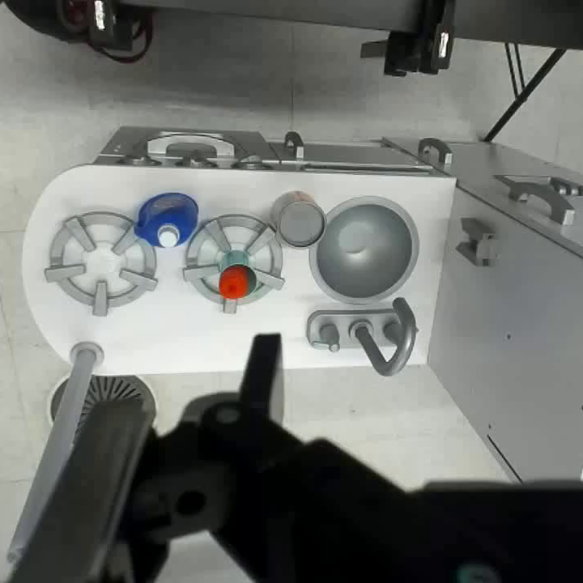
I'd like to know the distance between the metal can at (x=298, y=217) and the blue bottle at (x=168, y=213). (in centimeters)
My estimate is 15.9 cm.
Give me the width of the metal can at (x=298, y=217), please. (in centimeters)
It measures about 6.3 cm.
